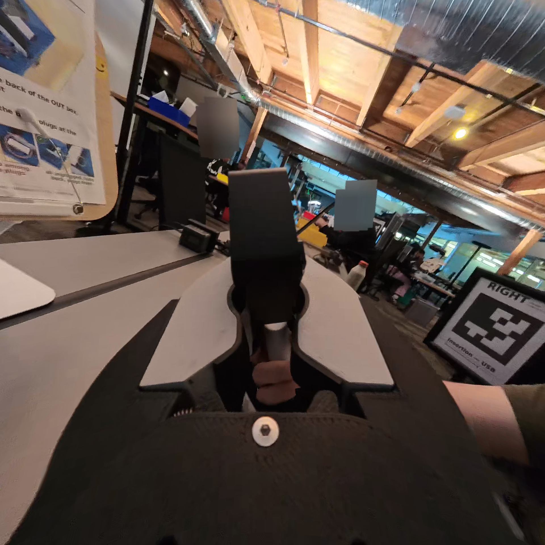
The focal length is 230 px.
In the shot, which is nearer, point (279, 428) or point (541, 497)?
point (279, 428)

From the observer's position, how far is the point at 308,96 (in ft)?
16.219

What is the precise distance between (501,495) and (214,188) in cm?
497.6

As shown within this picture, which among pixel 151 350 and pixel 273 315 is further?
pixel 273 315

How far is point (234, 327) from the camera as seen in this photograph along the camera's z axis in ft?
0.261

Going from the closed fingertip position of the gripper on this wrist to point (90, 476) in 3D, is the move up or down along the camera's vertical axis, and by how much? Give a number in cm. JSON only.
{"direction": "down", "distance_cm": 5.1}

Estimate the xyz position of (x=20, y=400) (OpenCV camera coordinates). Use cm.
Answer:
(-22.0, 11.1, 19.9)

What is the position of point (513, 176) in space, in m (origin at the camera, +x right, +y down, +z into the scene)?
(5.188, -2.057, 4.925)

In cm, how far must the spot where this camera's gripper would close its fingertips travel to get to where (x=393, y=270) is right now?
485.2

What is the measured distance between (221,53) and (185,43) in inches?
57.60

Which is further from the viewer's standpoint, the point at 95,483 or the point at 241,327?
the point at 241,327

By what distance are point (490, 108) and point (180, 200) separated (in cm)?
493.5

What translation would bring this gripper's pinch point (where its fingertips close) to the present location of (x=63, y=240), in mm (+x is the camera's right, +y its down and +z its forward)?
(-403, -52, 298)

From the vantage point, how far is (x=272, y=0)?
343.3cm

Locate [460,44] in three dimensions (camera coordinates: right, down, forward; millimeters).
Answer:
(1493, -1807, 1816)

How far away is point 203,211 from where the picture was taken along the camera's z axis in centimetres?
126.3

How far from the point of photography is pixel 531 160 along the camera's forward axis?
4158mm

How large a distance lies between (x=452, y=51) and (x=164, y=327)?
2994 mm

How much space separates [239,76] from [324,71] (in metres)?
1.724

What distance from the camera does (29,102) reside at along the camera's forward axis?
0.716 feet

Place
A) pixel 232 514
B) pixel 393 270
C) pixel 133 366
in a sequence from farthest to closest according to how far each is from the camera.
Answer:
1. pixel 393 270
2. pixel 133 366
3. pixel 232 514

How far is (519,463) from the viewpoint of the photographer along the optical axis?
320 millimetres

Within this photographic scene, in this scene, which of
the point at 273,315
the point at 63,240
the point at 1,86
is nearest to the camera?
the point at 273,315

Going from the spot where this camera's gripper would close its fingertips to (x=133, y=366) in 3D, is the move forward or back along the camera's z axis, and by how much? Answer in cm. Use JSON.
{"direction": "back", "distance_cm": 7.6}

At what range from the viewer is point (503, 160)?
453.6cm

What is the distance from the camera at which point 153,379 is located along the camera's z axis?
64mm

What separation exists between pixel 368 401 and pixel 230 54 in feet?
19.244
